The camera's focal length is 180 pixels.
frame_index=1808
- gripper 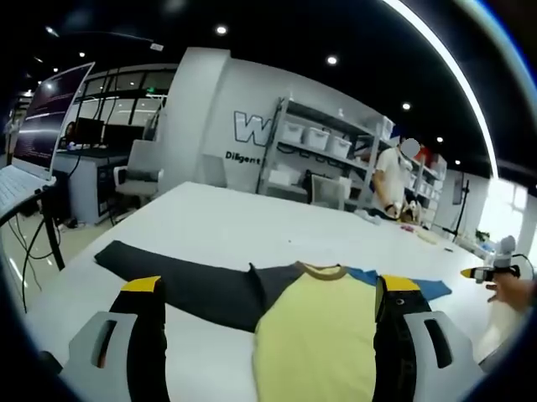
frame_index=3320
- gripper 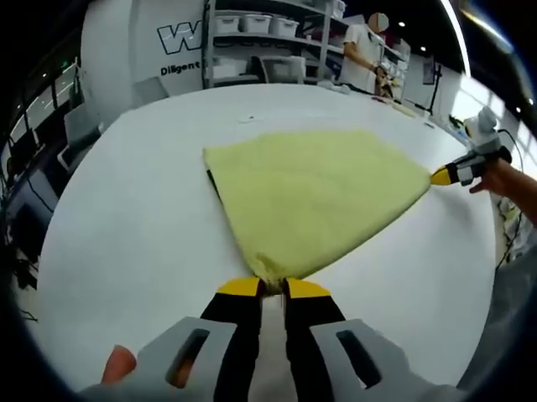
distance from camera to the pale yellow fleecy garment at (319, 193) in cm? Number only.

19.0

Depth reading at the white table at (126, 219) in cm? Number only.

15.2

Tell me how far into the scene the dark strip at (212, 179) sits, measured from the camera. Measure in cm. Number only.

20.1

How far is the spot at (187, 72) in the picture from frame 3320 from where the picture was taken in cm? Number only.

164.4

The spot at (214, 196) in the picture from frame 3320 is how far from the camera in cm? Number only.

18.5

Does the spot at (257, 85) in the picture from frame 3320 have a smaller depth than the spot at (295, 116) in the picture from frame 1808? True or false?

true

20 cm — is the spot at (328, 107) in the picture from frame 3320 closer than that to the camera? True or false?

false

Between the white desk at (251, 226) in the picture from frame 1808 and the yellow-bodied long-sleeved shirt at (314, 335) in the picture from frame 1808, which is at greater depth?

white desk

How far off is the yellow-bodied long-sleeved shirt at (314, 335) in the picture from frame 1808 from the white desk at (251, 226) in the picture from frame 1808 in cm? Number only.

40.6

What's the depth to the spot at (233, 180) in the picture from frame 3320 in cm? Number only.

19.4

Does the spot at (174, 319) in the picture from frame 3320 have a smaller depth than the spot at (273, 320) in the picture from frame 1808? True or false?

true

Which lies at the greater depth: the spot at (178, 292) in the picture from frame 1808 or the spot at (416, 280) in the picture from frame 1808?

spot at (416, 280) in the picture from frame 1808

